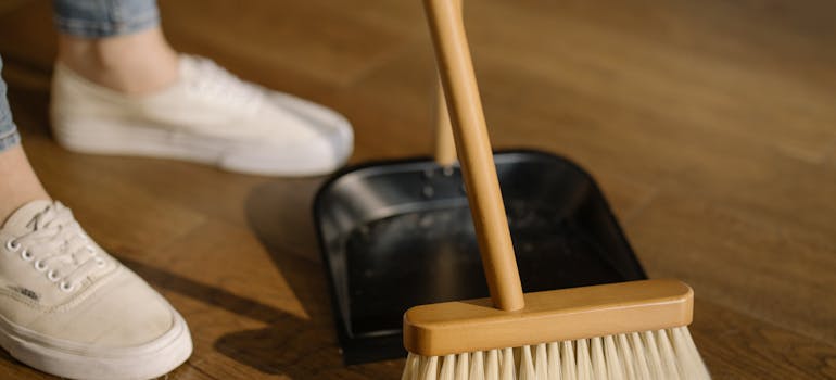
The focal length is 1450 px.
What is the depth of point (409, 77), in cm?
147.9
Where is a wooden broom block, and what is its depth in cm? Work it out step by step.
Location: (547, 318)
Endpoints: (404, 333), (693, 301)
Size in the image = √((693 − 404)² + (333 − 301)²) = 291 px
True size ≈ 20.1 cm
Depth = focal length × true size / size in the image = 1450 × 20.1 / 291 = 100.2 cm
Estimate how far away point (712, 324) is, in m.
1.17
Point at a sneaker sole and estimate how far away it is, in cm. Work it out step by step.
Location: (187, 149)
Endpoints: (52, 129), (339, 166)
Size in the image = √((339 − 52)² + (166 − 129)²) = 289 px
True size ≈ 26.5 cm
Depth = focal length × true size / size in the image = 1450 × 26.5 / 289 = 133.0 cm
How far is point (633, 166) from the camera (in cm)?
135.3
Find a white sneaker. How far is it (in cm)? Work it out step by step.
Location: (201, 123)
Endpoints: (51, 105), (353, 140)
Size in the image = √((353 − 51)² + (140 − 105)²) = 304 px
True size ≈ 27.8 cm
Depth = focal length × true size / size in the image = 1450 × 27.8 / 304 = 132.6 cm
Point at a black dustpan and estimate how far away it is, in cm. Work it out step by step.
Location: (438, 239)
Endpoints: (324, 262), (610, 216)
Size in the image = √((610 − 324)² + (262 − 216)²) = 290 px
True size ≈ 24.7 cm
Depth = focal length × true size / size in the image = 1450 × 24.7 / 290 = 123.5 cm
